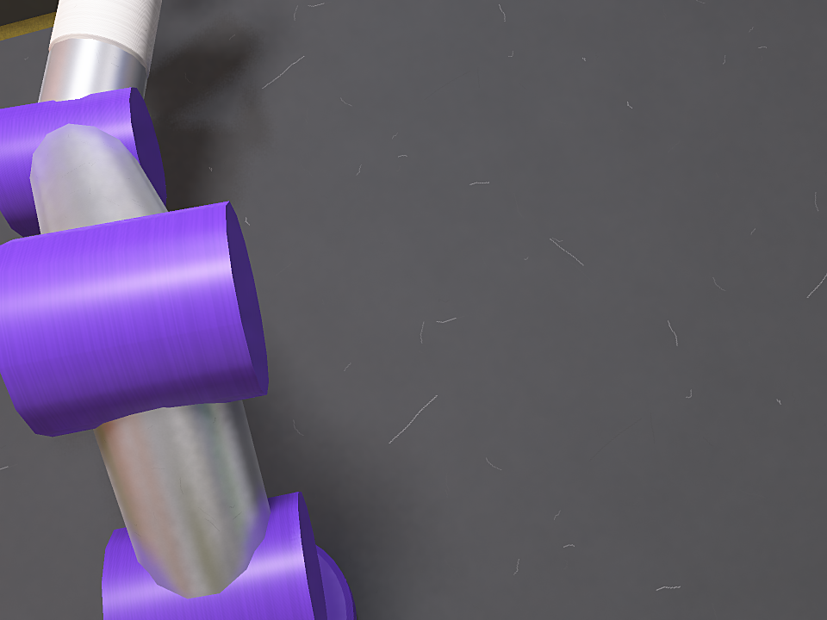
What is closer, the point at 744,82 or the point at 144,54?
the point at 144,54

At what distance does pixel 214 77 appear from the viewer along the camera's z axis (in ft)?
2.406

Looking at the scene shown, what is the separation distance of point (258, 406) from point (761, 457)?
0.348 metres

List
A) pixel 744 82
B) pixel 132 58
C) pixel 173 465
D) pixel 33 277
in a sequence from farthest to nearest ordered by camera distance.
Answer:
1. pixel 744 82
2. pixel 132 58
3. pixel 173 465
4. pixel 33 277

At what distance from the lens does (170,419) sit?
0.335m

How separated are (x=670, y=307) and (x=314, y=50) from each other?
37.0 centimetres

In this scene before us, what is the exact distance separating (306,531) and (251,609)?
0.051 m

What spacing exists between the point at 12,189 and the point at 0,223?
0.187 m

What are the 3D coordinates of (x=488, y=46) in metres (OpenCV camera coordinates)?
(0.065, -0.227, 0.745)

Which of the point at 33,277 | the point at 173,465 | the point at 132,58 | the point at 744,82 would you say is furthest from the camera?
the point at 744,82

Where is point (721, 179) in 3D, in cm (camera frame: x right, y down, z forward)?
(24.4, -10.3, 68.5)

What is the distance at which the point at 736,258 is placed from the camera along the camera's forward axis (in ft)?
2.148

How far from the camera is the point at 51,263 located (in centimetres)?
31.5

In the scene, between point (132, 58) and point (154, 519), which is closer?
point (154, 519)

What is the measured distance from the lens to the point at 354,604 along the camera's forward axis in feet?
1.775

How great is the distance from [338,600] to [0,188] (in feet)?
1.034

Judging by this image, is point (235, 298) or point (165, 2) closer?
point (235, 298)

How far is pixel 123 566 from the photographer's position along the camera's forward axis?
14.82 inches

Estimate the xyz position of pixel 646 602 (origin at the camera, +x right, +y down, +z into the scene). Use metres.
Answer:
(0.148, 0.186, 0.550)

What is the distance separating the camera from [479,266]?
25.74 inches

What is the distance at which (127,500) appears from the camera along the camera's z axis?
1.161 feet

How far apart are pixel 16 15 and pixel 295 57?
1.065m

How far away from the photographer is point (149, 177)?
53.4 cm
